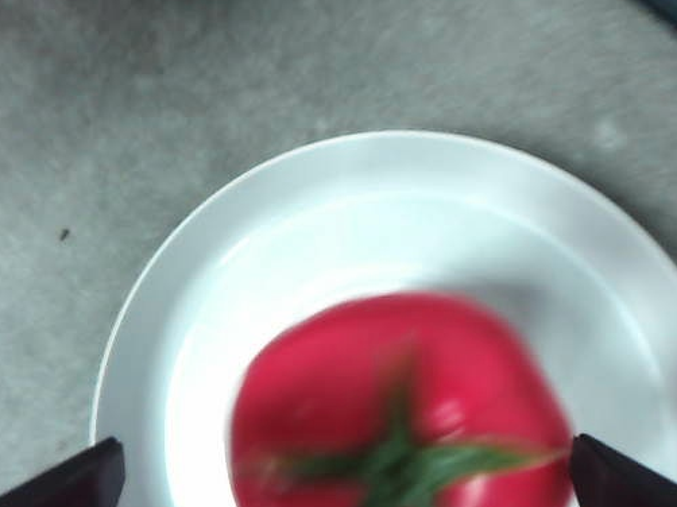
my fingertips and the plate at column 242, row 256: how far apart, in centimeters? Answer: 9.7
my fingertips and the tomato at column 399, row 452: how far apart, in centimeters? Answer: 1.0
